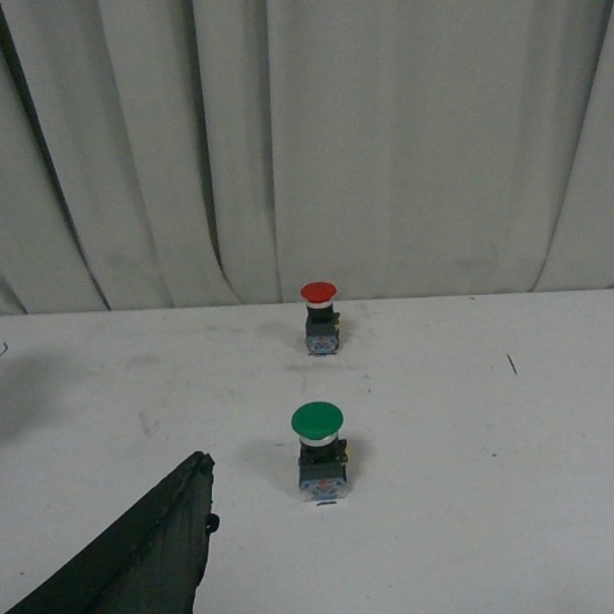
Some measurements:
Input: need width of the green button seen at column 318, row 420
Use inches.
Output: The breadth of the green button seen at column 318, row 420 is about 1.4 in.
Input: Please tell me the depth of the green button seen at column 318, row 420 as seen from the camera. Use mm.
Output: From the lens, the green button seen at column 318, row 420 is about 391 mm away.
